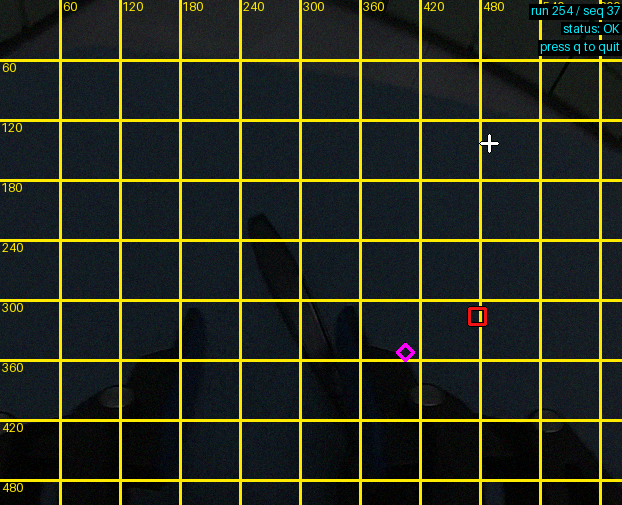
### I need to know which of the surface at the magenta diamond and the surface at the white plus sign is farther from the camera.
It's the surface at the white plus sign.

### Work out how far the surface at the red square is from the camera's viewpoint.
Its depth is about 16.6 cm.

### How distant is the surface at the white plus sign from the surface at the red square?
Estimated: 12.4 cm.

